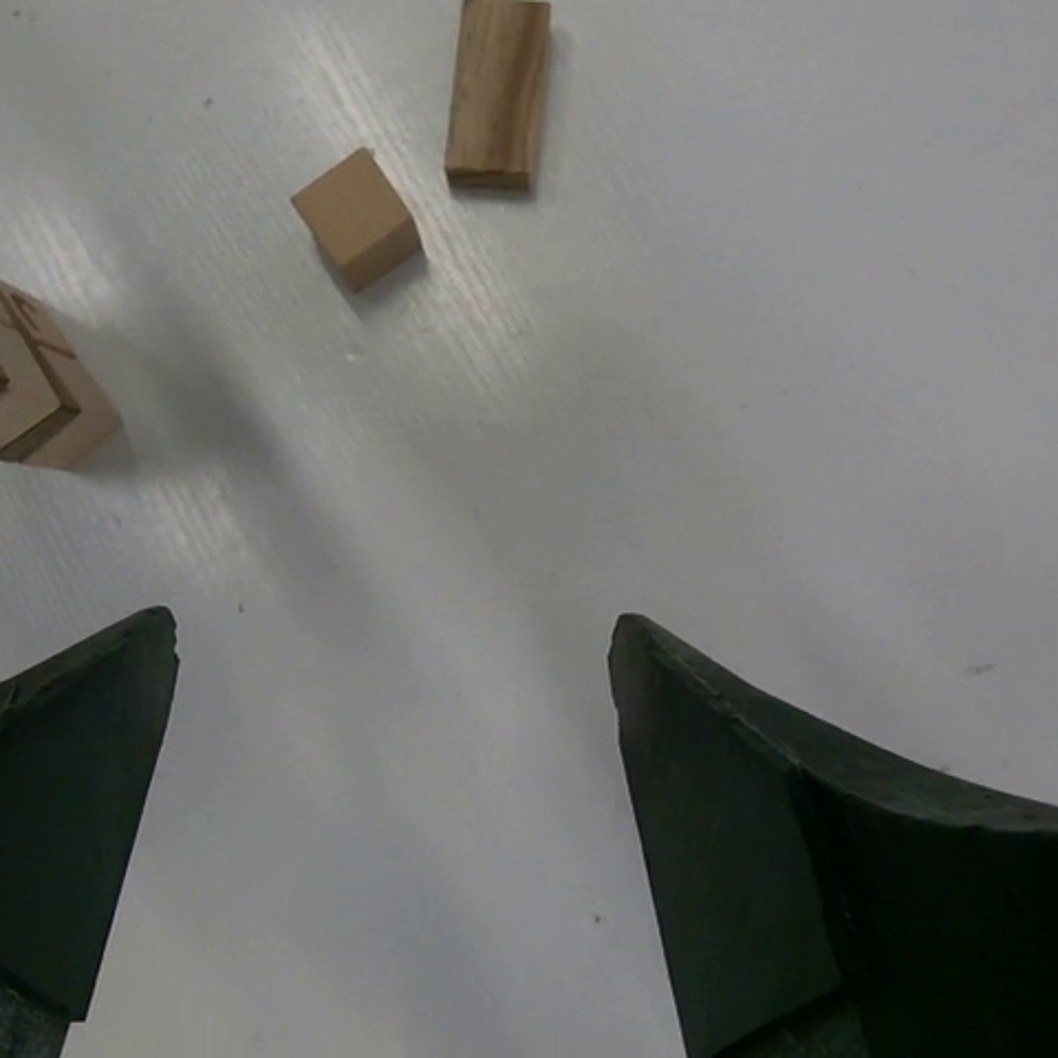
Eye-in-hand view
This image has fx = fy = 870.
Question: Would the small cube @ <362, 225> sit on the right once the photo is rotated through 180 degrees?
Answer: yes

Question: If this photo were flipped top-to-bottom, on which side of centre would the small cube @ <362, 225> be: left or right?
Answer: left

